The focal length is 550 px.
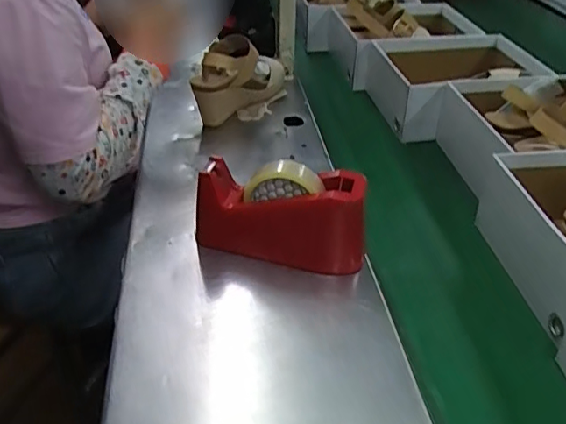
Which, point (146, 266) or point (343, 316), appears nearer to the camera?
point (343, 316)

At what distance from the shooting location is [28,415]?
1.306 metres

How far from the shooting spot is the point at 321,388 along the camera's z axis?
0.530 m

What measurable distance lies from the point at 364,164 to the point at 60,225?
18.71 inches

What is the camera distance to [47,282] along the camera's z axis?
84.6 centimetres

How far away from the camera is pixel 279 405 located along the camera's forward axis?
1.682 ft

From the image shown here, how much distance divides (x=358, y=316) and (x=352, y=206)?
4.87 inches

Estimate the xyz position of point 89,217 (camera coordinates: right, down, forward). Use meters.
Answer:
(-0.297, 0.009, 0.851)

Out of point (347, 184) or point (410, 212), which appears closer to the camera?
point (347, 184)

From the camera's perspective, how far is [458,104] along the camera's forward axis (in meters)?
0.901

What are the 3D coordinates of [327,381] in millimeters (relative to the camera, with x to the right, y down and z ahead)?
(43, 164, 536)

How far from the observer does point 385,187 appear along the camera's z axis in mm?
838

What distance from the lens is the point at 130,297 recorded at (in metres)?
0.628

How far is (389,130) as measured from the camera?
0.975 metres

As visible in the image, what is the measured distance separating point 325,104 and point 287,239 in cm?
49.0

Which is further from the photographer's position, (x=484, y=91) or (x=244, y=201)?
(x=484, y=91)

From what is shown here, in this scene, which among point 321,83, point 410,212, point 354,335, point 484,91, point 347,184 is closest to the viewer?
point 354,335

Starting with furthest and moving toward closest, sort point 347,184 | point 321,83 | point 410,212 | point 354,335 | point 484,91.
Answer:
1. point 321,83
2. point 484,91
3. point 410,212
4. point 347,184
5. point 354,335

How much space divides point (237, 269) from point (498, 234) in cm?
33.5

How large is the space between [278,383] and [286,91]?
671mm

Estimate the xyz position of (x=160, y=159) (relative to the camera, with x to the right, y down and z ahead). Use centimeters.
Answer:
(-20.2, -8.7, 91.5)

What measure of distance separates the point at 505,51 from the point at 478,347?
69.0 cm

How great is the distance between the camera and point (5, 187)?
2.589 feet
